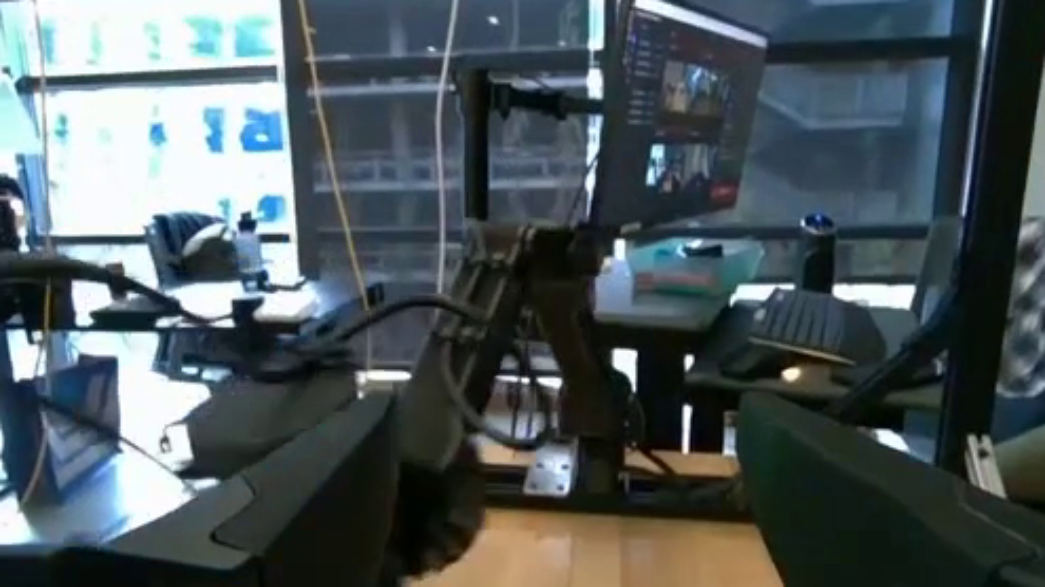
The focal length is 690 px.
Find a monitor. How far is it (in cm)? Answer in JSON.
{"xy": [685, 60], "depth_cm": 114.6}
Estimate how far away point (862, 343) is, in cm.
112.8
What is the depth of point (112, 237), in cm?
377.4
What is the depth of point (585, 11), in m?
3.321
